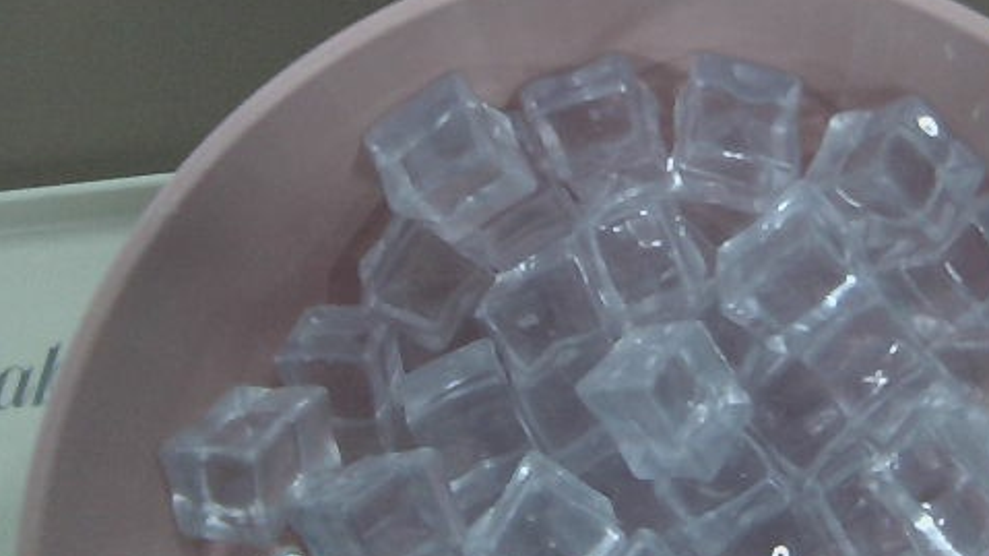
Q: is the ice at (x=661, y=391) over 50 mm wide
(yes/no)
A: No.
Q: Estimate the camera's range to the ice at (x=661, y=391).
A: 177 mm.
